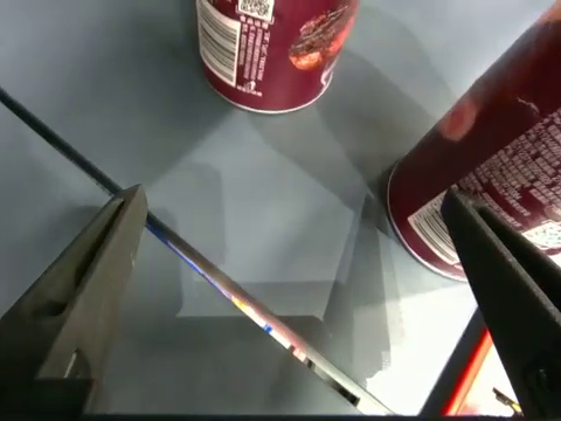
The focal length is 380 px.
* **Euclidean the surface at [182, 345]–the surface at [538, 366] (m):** 0.11
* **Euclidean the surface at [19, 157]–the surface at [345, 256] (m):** 0.15
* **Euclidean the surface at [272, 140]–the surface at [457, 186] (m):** 0.08
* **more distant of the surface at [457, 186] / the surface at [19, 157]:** surface at [19, 157]
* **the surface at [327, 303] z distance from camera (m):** 0.16
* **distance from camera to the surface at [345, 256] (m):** 0.16
